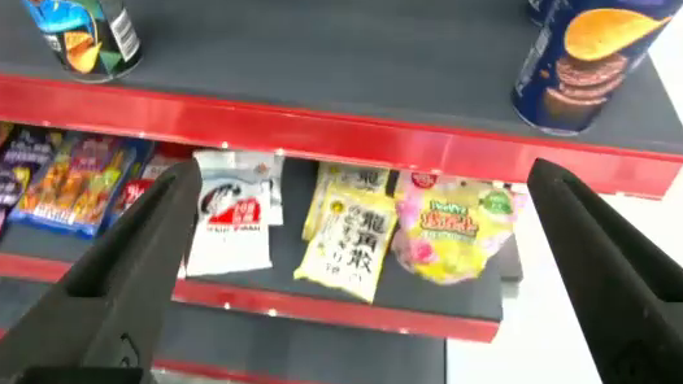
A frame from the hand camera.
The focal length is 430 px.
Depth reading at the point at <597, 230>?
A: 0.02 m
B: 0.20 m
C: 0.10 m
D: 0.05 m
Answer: C: 0.10 m
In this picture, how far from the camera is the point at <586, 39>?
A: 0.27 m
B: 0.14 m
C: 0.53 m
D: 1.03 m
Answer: A: 0.27 m
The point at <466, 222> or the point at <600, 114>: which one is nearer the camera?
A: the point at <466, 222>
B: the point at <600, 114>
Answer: B: the point at <600, 114>
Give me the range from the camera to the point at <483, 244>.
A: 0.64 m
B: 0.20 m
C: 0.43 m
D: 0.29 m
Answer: A: 0.64 m
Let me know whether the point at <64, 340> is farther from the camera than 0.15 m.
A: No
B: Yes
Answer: A: No
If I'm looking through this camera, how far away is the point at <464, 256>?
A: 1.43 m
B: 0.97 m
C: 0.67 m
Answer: C: 0.67 m
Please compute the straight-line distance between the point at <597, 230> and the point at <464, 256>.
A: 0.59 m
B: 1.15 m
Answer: A: 0.59 m
